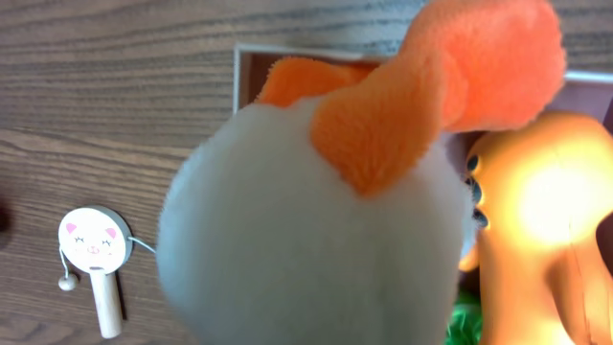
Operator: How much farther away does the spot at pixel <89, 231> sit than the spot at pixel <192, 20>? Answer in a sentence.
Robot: Compared with the spot at pixel <192, 20>, the spot at pixel <89, 231> is farther from the lens by 36 millimeters.
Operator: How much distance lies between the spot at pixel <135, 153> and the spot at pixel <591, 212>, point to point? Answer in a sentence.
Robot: In the real scene, the spot at pixel <135, 153> and the spot at pixel <591, 212> are separated by 248 millimeters, point to point.
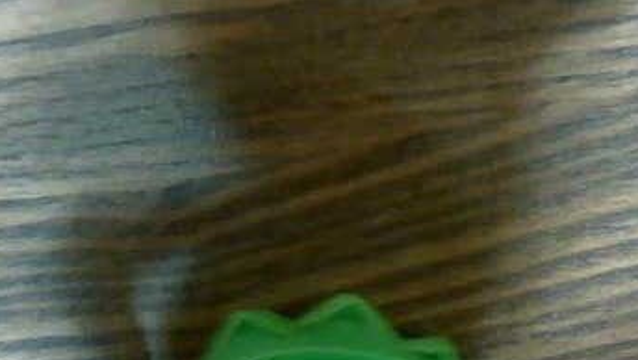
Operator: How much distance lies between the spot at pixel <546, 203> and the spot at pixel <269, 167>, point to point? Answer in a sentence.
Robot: In the real scene, the spot at pixel <546, 203> and the spot at pixel <269, 167> are separated by 39 millimeters, point to point.
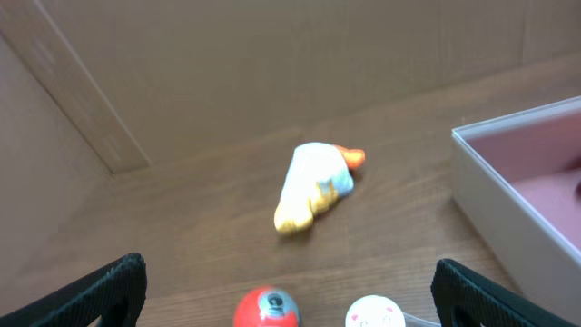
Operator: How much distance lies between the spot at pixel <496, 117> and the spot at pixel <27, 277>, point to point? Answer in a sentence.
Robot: In the real scene, the spot at pixel <496, 117> and the spot at pixel <27, 277> are separated by 789 millimeters, point to point.
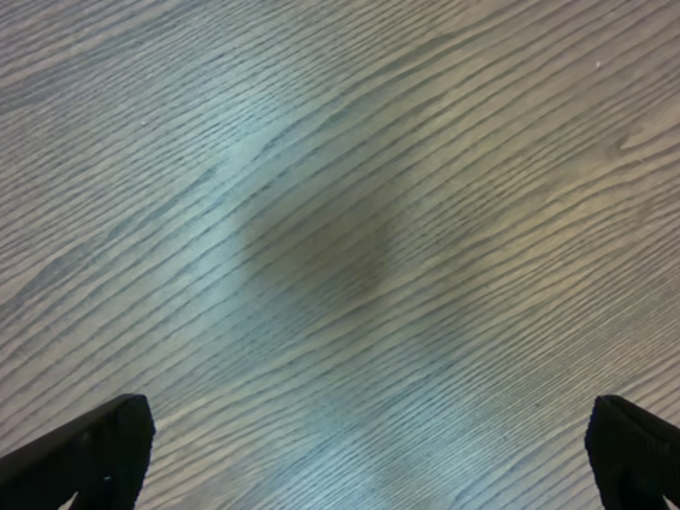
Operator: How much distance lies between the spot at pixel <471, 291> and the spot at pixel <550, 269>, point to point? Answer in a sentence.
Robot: In the real scene, the spot at pixel <471, 291> and the spot at pixel <550, 269> are separated by 59 millimeters, point to point.
